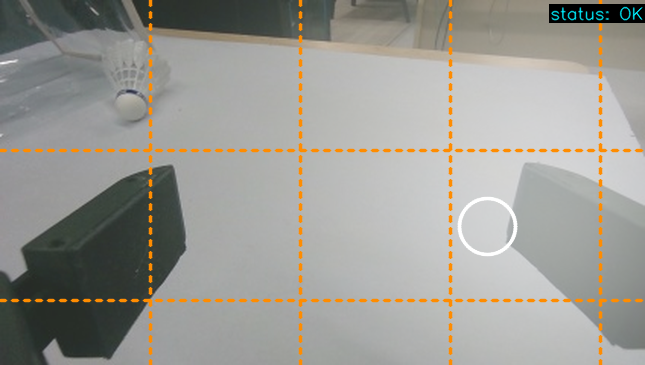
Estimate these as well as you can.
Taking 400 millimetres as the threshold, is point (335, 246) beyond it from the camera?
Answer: No
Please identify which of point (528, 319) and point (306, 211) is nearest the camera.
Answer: Point (528, 319).
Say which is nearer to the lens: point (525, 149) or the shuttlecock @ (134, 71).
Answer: Point (525, 149) is nearer the lens.
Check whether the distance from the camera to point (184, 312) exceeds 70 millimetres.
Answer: Yes
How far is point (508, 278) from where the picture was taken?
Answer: 161 millimetres from the camera.
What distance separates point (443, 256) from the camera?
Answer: 175 millimetres.
